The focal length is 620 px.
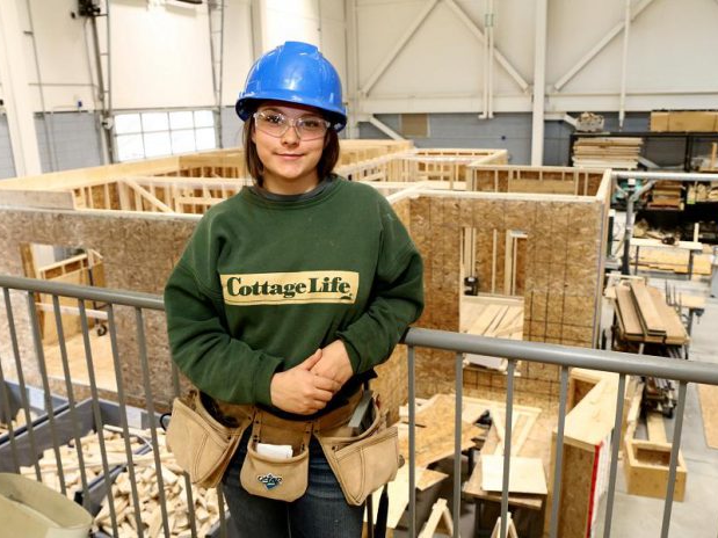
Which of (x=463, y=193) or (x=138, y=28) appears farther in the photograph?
(x=138, y=28)

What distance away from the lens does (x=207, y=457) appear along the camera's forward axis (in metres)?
1.86

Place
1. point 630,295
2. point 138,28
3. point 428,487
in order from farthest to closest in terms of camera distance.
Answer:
point 138,28, point 630,295, point 428,487

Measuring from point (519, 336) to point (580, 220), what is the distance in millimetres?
2051

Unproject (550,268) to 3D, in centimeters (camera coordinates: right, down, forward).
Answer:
(205, -1, 657)

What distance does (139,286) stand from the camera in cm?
648

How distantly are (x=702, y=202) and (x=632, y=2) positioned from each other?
205 inches

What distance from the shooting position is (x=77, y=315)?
28.6 feet

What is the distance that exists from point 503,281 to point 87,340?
315 inches

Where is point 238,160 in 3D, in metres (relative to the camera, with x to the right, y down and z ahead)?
(-2.00, -1.80, 10.30)

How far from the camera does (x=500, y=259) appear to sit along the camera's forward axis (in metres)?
9.70

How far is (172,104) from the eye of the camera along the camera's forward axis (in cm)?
1260

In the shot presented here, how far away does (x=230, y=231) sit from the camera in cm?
176

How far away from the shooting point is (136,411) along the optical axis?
6904 millimetres

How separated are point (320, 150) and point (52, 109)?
965cm

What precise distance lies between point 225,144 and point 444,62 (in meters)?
6.68

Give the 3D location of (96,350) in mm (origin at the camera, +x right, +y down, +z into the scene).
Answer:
(-3417, 1067, 8153)

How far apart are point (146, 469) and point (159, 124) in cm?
830

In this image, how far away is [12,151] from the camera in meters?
9.45

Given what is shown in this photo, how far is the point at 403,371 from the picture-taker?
23.8ft

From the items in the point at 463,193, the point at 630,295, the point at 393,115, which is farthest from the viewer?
the point at 393,115

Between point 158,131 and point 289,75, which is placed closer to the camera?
point 289,75

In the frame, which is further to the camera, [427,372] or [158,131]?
[158,131]
